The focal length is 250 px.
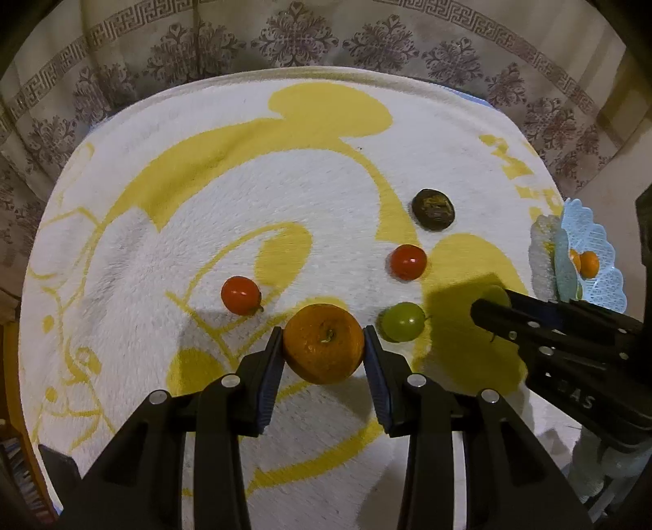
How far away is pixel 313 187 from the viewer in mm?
211

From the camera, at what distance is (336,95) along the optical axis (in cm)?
27.4

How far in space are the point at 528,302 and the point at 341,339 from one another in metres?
0.134

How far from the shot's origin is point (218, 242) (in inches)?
7.25

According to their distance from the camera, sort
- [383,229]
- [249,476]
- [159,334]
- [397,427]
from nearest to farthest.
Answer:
[397,427], [249,476], [159,334], [383,229]

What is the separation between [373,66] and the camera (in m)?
0.337

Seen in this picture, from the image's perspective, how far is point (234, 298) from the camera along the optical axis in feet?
0.504

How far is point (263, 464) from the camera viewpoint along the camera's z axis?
13.1cm

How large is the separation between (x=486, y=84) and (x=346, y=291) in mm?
551

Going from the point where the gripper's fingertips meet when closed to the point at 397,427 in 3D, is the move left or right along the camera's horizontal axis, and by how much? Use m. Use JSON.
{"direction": "right", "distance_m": 0.023}

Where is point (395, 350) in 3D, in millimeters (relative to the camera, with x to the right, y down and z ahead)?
(53, 60, 171)

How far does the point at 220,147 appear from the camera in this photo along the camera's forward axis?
21.5 centimetres

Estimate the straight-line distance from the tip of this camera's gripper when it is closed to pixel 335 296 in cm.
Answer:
5.3

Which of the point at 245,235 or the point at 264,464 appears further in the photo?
the point at 245,235

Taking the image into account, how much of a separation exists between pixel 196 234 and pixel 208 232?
1.1 centimetres

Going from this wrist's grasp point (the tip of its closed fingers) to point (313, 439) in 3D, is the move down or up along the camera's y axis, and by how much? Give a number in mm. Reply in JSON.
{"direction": "down", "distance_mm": 82}

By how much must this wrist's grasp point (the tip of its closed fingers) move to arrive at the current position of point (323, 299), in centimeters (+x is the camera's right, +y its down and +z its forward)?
(0.0, -1.2, 4.9)

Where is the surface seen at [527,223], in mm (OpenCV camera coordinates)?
(249, -55, 227)

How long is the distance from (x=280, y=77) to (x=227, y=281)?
30.8 cm

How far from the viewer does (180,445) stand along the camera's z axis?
5.6 cm

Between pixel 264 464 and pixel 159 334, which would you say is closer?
pixel 264 464

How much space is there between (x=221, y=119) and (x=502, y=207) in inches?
13.31

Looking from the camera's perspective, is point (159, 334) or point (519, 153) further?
point (519, 153)

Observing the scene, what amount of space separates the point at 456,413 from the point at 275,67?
0.486 meters

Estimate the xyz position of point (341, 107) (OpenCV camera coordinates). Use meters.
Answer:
(0.022, -0.199, 0.262)

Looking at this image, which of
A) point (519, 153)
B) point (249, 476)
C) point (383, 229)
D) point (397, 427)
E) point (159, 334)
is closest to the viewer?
point (397, 427)

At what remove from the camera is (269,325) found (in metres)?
0.168
